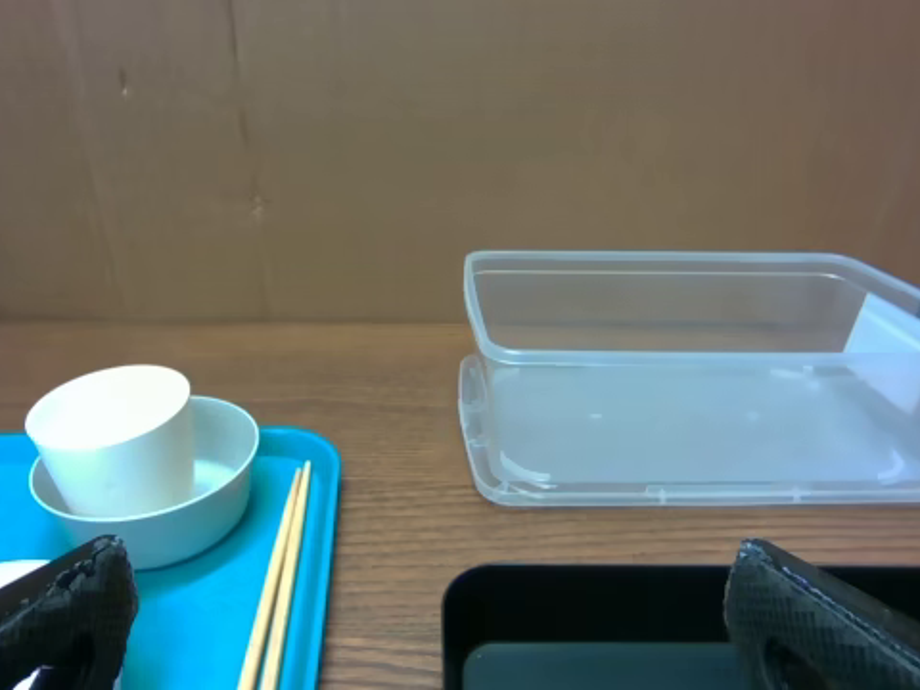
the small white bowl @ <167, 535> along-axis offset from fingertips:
17.7 cm
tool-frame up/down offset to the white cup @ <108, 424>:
9.7 cm down
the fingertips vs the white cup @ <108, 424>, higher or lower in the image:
Lower
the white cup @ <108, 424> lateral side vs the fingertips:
Left
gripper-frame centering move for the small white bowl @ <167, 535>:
13.6 cm to the left, then 15.3 cm down
